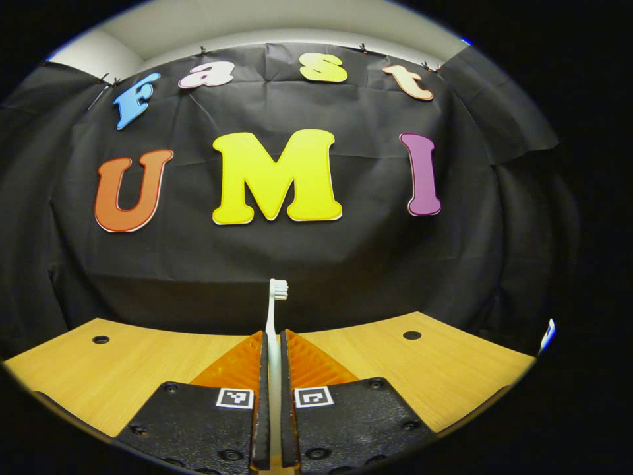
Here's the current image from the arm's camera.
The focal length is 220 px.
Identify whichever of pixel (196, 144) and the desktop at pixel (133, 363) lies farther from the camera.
Pixel (196, 144)
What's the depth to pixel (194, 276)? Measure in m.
0.439 meters
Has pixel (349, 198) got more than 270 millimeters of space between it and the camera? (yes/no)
Yes
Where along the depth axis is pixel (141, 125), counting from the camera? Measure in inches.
16.9 inches
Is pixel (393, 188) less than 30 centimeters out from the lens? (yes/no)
No
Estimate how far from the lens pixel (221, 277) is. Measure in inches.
18.0 inches
